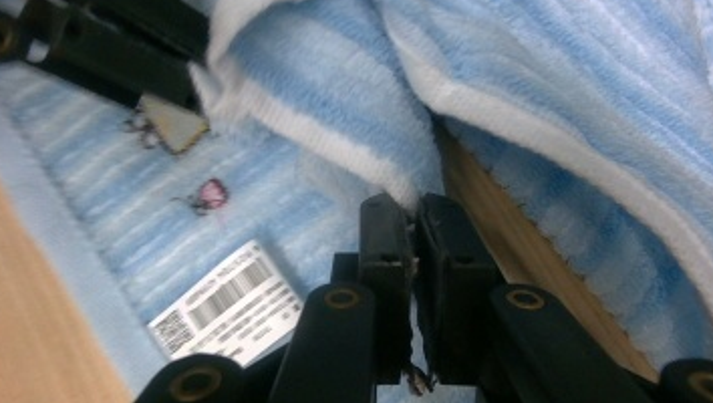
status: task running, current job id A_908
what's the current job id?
the current job id is A_908.

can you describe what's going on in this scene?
black gripper jaws are pinching the white edge of a blue and white striped cloth that's lying folded on a wooden surface. there's a white barcode label on the cloth at the lower left, with small embroidered motifs above it. another black gripper-like part reaches in from the top left.

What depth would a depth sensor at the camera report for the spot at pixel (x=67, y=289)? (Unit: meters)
0.129 meters.

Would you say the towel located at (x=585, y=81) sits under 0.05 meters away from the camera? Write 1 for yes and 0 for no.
0

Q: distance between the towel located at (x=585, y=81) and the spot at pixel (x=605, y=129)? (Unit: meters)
0.015 meters.

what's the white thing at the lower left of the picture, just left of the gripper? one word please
label

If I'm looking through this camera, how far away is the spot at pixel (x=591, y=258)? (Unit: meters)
0.108 meters.

